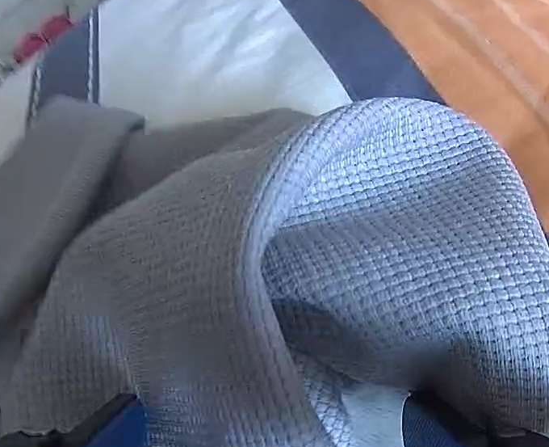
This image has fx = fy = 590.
| camera-to-point at (62, 2) distance | 67 in |
| measured depth of the point at (300, 18) | 12 in |
| camera range to the point at (293, 86) | 11 in |
